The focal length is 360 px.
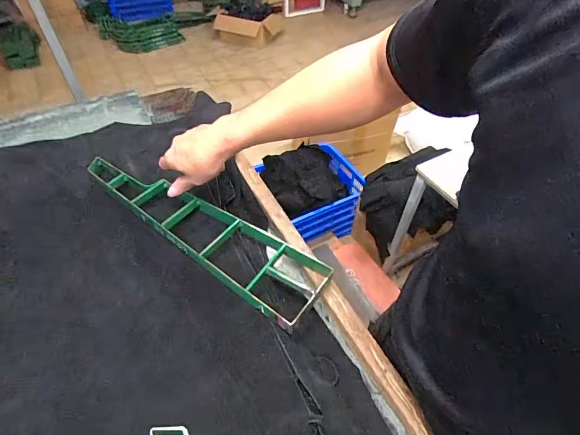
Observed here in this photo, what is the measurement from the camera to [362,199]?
60.92 inches

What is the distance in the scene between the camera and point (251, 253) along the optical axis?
23.28 inches

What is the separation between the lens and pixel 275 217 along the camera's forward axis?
2.098 feet

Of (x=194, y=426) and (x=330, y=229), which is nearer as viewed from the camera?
(x=194, y=426)

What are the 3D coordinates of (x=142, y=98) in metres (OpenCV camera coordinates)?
(-0.358, -0.288, 0.874)

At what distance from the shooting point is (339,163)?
185.1cm

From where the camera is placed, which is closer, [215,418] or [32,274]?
[215,418]

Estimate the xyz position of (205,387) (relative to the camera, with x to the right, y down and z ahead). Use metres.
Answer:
(-0.104, 0.210, 0.444)

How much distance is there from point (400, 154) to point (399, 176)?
86.9cm

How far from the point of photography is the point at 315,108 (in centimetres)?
45.1

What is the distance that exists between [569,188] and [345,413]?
348 mm

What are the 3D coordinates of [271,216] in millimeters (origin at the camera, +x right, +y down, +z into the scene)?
(-33, -2, 642)

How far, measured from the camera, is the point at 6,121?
0.785m

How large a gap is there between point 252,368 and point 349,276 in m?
1.231

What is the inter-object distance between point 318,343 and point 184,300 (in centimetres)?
20.4

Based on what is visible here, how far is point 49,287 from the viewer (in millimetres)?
528

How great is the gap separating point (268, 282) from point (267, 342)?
3.72 inches

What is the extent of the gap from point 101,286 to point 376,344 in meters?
0.411

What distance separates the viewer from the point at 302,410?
0.429 meters

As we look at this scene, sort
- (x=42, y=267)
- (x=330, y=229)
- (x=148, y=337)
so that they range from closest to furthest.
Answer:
(x=148, y=337) → (x=42, y=267) → (x=330, y=229)

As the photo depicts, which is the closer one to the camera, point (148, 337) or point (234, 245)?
point (148, 337)

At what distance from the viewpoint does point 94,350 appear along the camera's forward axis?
1.547 feet

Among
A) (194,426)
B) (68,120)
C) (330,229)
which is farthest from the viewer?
(330,229)
